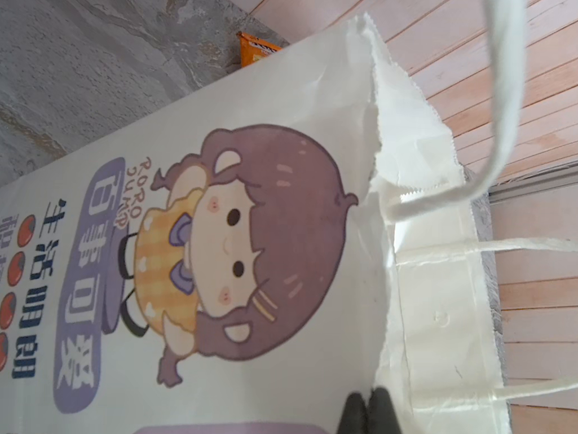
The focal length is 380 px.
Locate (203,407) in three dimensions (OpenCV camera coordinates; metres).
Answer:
(-0.022, 0.048, 0.114)

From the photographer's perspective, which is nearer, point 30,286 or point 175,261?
point 175,261

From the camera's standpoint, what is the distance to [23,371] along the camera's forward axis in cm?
19.3

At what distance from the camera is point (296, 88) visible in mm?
111

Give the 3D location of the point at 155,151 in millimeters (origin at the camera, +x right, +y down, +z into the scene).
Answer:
(-47, -23, 152)

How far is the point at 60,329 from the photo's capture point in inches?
6.93

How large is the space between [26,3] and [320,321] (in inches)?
13.81

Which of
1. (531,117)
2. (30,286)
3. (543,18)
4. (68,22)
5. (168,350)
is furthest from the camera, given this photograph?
(531,117)

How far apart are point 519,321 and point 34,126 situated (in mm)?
872

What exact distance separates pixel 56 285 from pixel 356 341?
14.5cm

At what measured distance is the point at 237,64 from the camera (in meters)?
0.43

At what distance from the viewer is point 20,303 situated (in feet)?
0.68

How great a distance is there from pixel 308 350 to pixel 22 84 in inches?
12.37

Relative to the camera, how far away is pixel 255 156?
11.7cm

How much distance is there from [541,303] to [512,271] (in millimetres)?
87

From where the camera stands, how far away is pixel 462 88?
53.1 cm

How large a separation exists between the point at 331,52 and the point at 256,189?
43 millimetres

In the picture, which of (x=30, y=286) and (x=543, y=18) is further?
(x=543, y=18)

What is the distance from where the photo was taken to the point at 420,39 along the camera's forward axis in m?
0.46

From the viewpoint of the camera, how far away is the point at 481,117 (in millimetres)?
594

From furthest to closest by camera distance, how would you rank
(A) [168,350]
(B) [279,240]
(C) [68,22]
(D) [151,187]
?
(C) [68,22]
(D) [151,187]
(A) [168,350]
(B) [279,240]

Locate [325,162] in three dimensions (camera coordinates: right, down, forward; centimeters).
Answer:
(1.0, -1.4, 10.2)
